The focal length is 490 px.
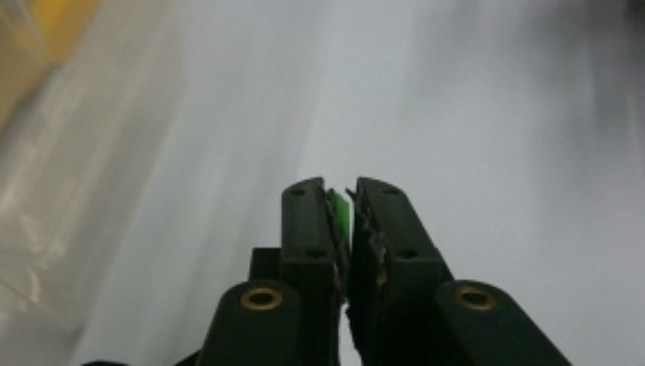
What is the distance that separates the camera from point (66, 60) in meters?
0.246

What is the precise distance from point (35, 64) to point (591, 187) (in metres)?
0.266

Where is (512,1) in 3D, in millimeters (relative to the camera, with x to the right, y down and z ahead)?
(111, -107, 302)

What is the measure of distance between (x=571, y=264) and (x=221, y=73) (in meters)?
0.188

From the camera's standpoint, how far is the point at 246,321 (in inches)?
2.58

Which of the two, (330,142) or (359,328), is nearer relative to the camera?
(359,328)

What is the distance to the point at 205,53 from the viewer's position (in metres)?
0.258

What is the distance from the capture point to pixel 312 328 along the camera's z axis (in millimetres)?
77

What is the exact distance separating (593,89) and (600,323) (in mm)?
130

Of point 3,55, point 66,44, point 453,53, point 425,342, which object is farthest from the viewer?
point 453,53

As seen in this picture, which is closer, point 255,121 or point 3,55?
point 3,55

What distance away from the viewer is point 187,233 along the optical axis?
20.7cm

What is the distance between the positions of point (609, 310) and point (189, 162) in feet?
0.633

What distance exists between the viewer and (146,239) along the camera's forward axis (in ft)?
0.668

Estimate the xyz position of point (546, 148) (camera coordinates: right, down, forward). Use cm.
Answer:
(11.0, -1.7, 25.0)

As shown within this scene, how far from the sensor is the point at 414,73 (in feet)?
0.874

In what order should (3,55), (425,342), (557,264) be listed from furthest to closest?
(557,264), (3,55), (425,342)

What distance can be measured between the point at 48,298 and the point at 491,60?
0.246 m

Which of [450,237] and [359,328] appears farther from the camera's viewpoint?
[450,237]

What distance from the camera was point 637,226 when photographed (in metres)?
0.233

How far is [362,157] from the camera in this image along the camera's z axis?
236 millimetres

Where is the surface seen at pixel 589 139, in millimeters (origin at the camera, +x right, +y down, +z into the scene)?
(134, -21, 256)
